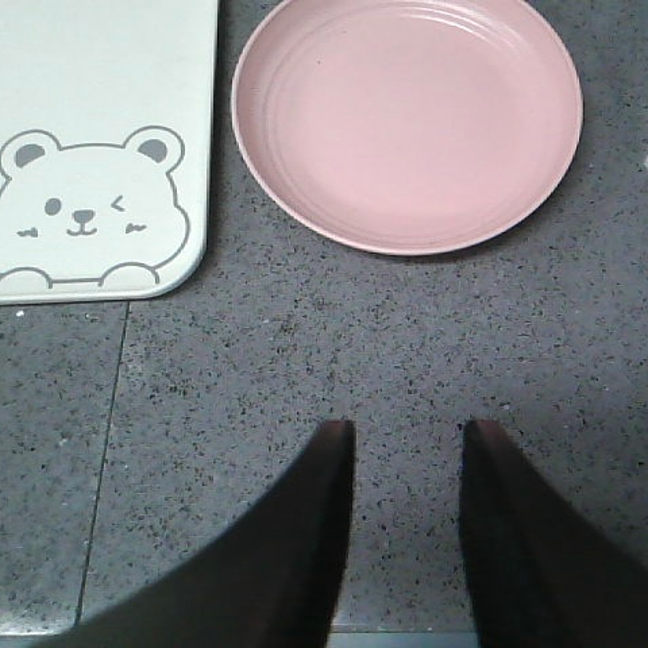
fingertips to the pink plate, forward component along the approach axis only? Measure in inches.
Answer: 12.1
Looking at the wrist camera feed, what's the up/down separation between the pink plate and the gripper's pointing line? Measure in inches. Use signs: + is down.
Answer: -1.0
